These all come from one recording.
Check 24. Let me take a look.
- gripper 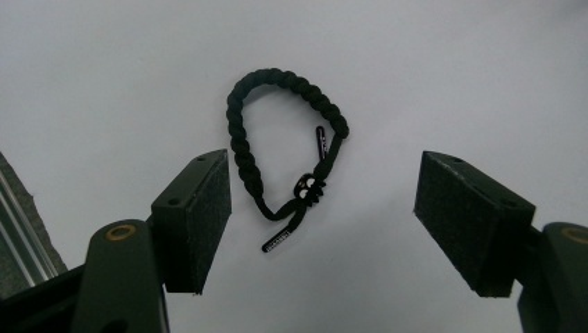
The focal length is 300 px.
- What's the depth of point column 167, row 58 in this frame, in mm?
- 160 mm
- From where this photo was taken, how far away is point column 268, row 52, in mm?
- 159 mm
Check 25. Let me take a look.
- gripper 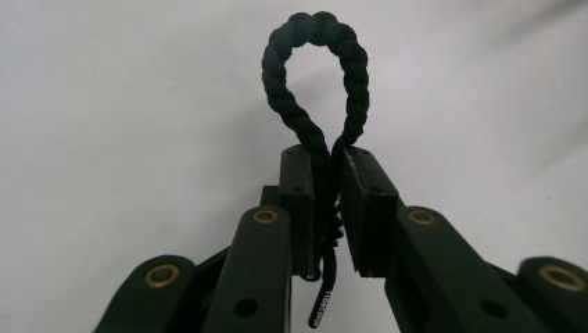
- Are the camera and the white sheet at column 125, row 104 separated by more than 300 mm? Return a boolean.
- False
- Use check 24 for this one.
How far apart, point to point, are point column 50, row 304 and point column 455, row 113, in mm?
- 172 mm
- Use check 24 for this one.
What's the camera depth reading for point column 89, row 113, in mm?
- 160 mm
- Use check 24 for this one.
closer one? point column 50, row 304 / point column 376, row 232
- Point column 50, row 304
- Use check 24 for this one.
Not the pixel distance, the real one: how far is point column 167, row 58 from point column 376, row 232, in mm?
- 143 mm
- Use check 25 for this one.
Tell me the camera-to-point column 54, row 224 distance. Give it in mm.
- 125 mm
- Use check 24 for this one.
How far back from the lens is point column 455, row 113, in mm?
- 154 mm
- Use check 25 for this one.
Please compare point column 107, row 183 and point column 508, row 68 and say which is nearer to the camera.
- Point column 107, row 183
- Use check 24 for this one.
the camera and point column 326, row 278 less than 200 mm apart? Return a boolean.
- True
